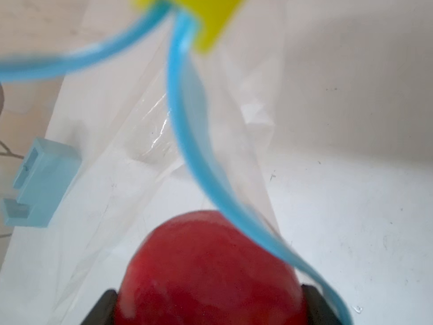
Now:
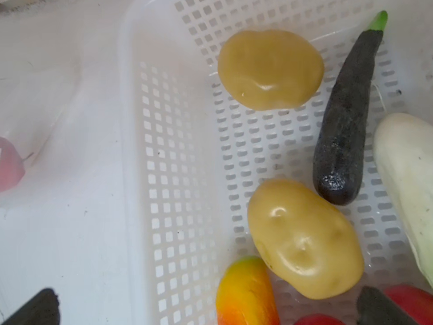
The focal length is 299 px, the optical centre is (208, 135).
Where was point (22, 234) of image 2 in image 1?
[180, 181]
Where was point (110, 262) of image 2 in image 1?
[303, 254]
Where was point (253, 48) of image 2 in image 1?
out of view
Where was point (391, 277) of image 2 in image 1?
out of view
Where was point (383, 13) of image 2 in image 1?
out of view
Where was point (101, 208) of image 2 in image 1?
[297, 176]
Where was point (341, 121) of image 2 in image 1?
out of view
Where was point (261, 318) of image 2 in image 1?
out of view
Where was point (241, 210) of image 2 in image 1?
out of view
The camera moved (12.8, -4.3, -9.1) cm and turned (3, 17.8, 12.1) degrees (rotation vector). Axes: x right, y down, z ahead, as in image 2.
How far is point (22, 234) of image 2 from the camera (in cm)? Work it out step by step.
Match in image 1: (180, 181)
Lens distortion: small, but non-square pixels can throw off triangulation
Depth ≈ 38.8 cm
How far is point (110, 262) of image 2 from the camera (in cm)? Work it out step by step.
Match in image 1: (303, 254)
Lens distortion: small, but non-square pixels can throw off triangulation
Depth ≈ 33.5 cm
